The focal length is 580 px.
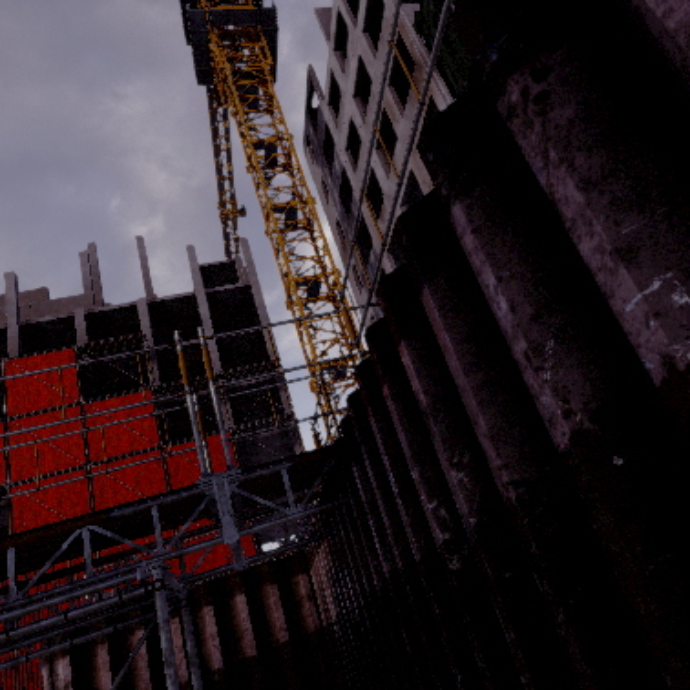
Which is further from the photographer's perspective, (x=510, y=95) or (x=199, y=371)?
(x=199, y=371)

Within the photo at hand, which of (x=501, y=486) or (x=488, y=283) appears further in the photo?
(x=501, y=486)

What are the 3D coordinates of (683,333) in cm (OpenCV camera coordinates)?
(69, -2, 112)

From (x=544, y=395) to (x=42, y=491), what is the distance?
1518 inches

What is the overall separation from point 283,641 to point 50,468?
30.7 m

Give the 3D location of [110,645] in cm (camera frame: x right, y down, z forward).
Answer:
(-341, 443, 934)

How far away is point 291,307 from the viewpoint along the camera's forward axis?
106ft

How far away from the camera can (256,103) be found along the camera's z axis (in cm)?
3849

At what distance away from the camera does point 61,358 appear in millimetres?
38944

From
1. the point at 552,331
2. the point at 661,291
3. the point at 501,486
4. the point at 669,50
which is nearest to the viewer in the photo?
the point at 669,50

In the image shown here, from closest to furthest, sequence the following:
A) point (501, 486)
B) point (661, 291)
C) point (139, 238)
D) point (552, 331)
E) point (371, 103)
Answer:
point (661, 291), point (552, 331), point (501, 486), point (371, 103), point (139, 238)

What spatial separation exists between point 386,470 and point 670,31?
3.32 metres

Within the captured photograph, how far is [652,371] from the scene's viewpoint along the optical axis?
1200 mm

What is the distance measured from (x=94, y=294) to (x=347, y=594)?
46923 mm

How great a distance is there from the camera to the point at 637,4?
1.06m

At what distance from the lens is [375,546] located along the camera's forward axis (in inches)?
186

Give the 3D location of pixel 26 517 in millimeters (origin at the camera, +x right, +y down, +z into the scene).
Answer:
(-17106, 9333, 34539)

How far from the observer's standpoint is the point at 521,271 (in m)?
1.73

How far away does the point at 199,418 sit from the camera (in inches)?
265

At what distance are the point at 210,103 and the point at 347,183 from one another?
26.8 meters

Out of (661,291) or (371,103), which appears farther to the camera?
(371,103)

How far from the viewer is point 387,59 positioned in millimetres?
3303

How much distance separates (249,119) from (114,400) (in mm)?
19017
